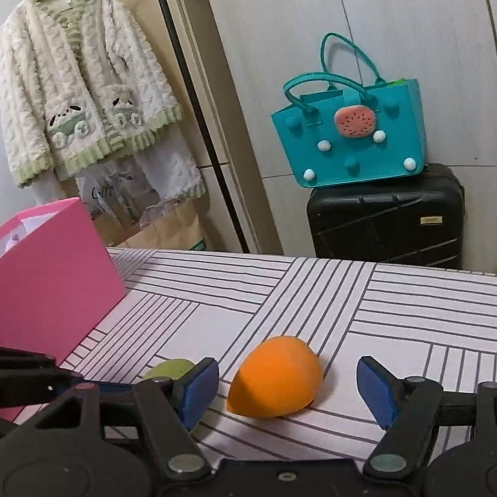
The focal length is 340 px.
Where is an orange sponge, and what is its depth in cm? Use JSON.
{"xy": [277, 381], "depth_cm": 15.9}
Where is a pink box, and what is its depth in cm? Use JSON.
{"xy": [42, 294], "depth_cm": 23.4}
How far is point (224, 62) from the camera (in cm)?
99.0
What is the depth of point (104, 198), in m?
1.36
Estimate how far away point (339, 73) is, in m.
0.72
